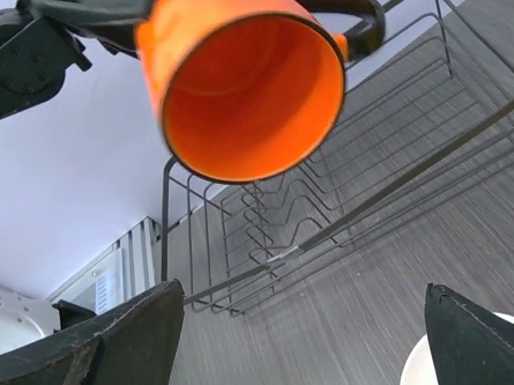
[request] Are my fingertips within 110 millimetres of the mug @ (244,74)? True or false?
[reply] false
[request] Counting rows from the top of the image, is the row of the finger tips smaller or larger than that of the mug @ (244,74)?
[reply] larger
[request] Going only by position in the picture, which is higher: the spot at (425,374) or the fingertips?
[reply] the fingertips
